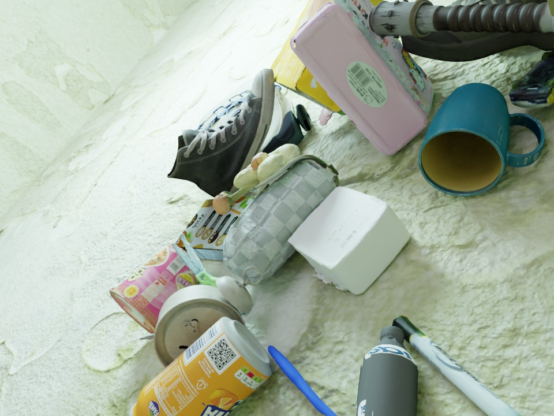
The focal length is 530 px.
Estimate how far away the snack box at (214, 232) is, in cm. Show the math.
Edges: (245, 196), (212, 260)
Real size: about 11.1 cm
Size in pixels = sqrt((245 - 212)^2 + (260 - 196)^2) = 72 px
Depth = focal length * real size / size in pixels = 530 * 11.1 / 72 = 81.7 cm
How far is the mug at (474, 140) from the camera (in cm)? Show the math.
Edges: (500, 91), (429, 184)
Real size: about 12.0 cm
Size in pixels = sqrt((500 - 429)^2 + (184 - 91)^2) = 117 px
Depth = focal length * real size / size in pixels = 530 * 12.0 / 117 = 54.4 cm
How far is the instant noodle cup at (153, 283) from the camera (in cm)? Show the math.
Edges: (127, 314), (188, 267)
Real size: about 11.1 cm
Size in pixels = sqrt((188 - 127)^2 + (314 - 267)^2) = 77 px
Depth = focal length * real size / size in pixels = 530 * 11.1 / 77 = 76.4 cm
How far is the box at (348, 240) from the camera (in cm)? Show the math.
Edges: (388, 205), (318, 277)
Real size: about 11.2 cm
Size in pixels = sqrt((388 - 318)^2 + (277 - 205)^2) = 100 px
Depth = focal length * real size / size in pixels = 530 * 11.2 / 100 = 59.4 cm
